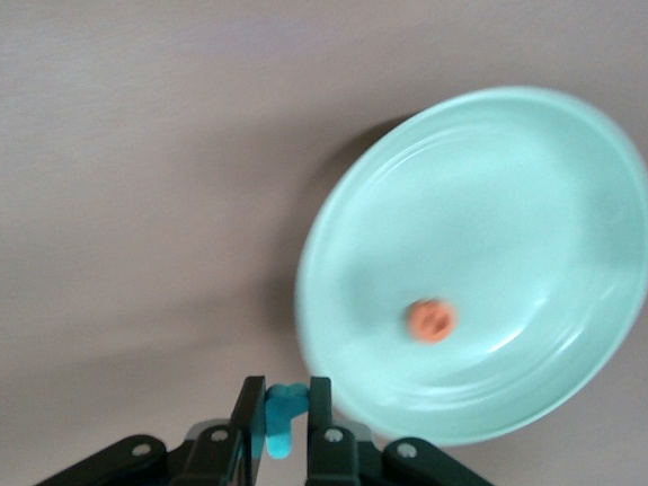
- the teal letter range from camera: 154 mm.
